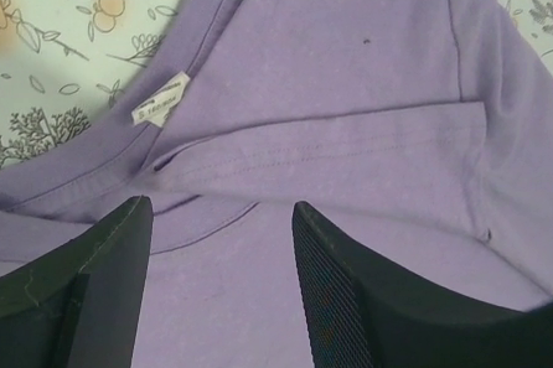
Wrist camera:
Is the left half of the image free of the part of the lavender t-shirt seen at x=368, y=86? yes
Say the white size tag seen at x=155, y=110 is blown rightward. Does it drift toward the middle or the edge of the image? the middle
